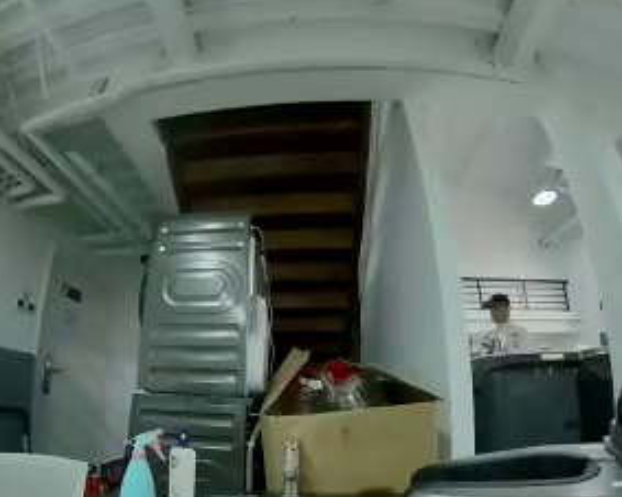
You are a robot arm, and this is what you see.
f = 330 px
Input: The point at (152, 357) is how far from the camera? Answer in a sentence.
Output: The distance between the lens and the point at (152, 357) is 1.21 metres.
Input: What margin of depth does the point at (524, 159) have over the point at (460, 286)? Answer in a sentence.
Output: The difference in camera distance, the point at (524, 159) minus the point at (460, 286), is 1.58 metres.
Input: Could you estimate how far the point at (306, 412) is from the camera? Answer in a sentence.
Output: As far as I can tell, the point at (306, 412) is 1.15 metres from the camera.
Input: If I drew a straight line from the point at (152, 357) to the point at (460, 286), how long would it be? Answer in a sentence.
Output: A straight line from the point at (152, 357) to the point at (460, 286) would be 1.31 metres long.
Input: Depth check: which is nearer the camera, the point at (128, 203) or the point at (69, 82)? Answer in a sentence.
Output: Looking at the point at (128, 203) and the point at (69, 82), what sits nearer the lens is the point at (69, 82).
